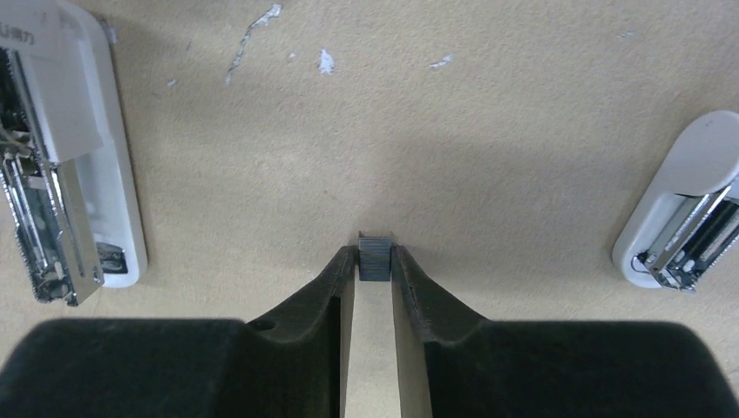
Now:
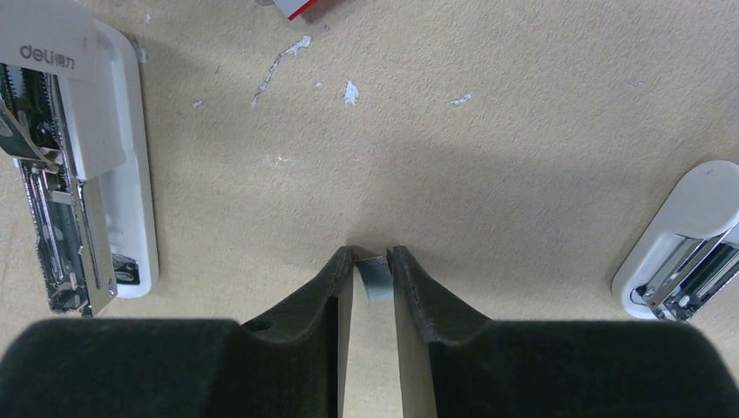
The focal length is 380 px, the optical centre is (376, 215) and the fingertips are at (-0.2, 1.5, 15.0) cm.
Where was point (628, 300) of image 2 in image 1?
[630, 269]
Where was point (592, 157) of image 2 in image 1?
[582, 117]
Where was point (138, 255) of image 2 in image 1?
[123, 243]
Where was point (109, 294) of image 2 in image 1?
[95, 282]
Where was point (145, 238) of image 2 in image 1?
[130, 225]
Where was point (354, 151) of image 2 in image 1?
[333, 123]
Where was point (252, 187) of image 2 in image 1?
[233, 168]
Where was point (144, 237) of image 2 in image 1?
[128, 224]
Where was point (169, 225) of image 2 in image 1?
[154, 212]
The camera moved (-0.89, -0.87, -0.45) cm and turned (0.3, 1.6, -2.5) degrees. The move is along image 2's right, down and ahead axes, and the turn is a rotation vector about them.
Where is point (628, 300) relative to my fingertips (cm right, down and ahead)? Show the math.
Match in image 1: (630, 269)
Lens distortion: small, but the point shifts too little to triangulate reliably
Estimated depth ≈ 14.6 cm
Right of the camera = (x − centre x) × depth / focal length = (628 − 376) × 14.6 / 380 = 9.7 cm
Down from the camera = (y − centre y) × depth / focal length = (300 − 215) × 14.6 / 380 = 3.3 cm
Offset = (right, down, depth) − fingertips = (9.7, 3.3, 14.6) − (-0.2, 1.5, 15.0) = (9.9, 1.8, -0.4) cm
Between the fingers? no
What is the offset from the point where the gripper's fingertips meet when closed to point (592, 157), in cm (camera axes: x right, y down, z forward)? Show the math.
Match in image 1: (582, 117)
Lens distortion: small
With the camera's turn undone = (582, 117) rotated by (-0.3, -1.6, 2.5) degrees = (572, 129)
Shift in y = 129 − 157 = -28 px
Pixels from centre = 129 − 215 = -86 px
Depth = (focal length × move down − pixels from centre × move ahead) / shift = (380 × (-0.87) − (-86) × (-0.45)) / (-28) = (-330.6 − 38.7) / (-28) = -369.3 / (-28) = 13.2 cm
Right of the camera = (x − centre x) × depth / focal length = (592 − 376) × 13.2 / 380 = 7.5 cm
Down from the camera = (y − centre y) × depth / focal length = (157 − 215) × 13.2 / 380 = -2.0 cm
Offset = (right, down, depth) − fingertips = (7.5, -2.0, 13.2) − (-0.2, 1.5, 15.0) = (7.7, -3.5, -1.8) cm
Between the fingers? no
